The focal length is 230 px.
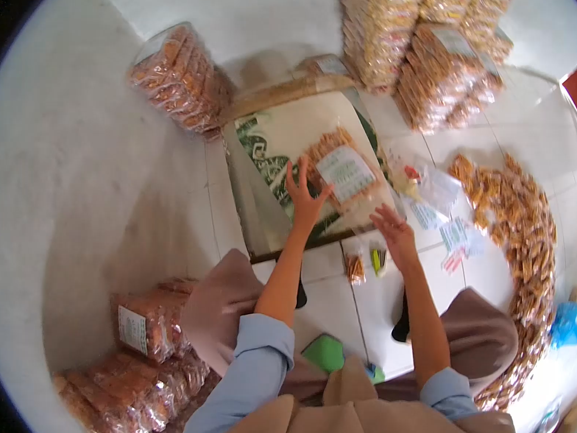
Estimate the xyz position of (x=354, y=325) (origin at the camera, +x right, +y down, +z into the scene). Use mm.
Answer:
(202, 340, 621)

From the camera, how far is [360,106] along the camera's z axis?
53.6 centimetres

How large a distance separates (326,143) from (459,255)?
0.580 m

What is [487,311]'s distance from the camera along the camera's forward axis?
0.314m

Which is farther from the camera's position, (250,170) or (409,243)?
(250,170)

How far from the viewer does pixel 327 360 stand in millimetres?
482

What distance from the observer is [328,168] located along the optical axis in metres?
0.474

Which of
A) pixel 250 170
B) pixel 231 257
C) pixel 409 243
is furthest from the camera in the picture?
pixel 250 170

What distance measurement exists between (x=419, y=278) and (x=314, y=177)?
308 mm

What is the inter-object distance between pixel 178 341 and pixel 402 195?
76.0 cm

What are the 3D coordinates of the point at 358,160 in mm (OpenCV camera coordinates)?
(149, -121, 459)

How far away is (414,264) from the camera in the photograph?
1.200 feet

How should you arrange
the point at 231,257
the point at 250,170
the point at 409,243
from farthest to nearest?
1. the point at 250,170
2. the point at 231,257
3. the point at 409,243

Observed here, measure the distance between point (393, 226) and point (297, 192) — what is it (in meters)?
0.210

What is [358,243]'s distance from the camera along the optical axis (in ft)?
2.145

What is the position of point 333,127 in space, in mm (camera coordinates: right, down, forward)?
(108, -225, 528)

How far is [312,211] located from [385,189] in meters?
0.187

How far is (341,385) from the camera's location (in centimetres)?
34.1

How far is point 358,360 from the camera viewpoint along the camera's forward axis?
1.365 feet

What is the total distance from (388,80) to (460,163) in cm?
39.2

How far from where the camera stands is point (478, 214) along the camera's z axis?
1.916ft

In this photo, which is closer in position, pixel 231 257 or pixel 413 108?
pixel 231 257
